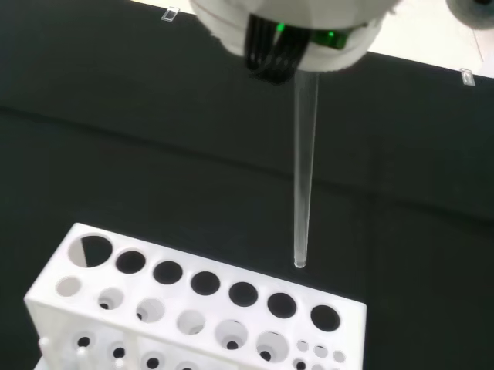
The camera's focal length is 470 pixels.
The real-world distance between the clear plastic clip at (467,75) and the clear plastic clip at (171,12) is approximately 496 mm.
